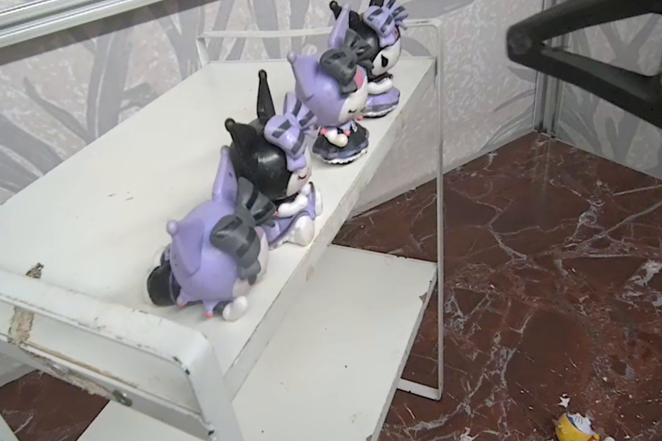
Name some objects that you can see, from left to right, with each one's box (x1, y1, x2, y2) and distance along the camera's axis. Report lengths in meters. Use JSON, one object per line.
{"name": "purple cartoon figurine", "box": [146, 147, 274, 321], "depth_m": 0.160}
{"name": "purple cartoon figurine", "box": [225, 71, 321, 247], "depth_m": 0.186}
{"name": "purple cartoon figurine", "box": [288, 10, 370, 164], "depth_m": 0.225}

